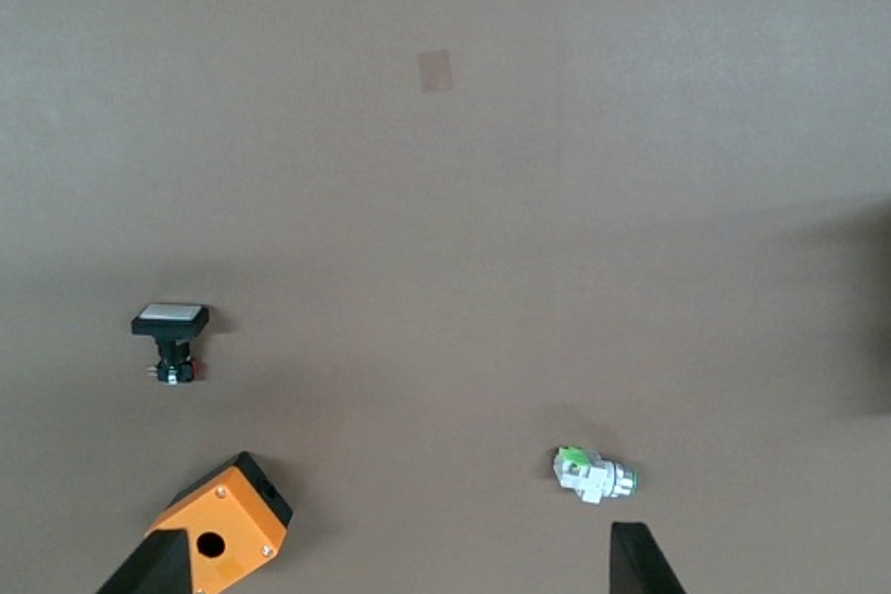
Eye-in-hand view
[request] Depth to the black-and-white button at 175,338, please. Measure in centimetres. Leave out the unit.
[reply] 53.8
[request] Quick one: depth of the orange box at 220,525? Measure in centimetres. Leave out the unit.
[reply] 52.8
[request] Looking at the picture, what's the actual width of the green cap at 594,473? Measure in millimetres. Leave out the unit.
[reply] 37
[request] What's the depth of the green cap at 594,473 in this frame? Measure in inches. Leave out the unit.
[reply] 22.0
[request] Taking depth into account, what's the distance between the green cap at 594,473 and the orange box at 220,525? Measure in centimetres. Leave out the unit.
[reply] 28.8
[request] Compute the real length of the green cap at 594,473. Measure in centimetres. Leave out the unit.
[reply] 6.9
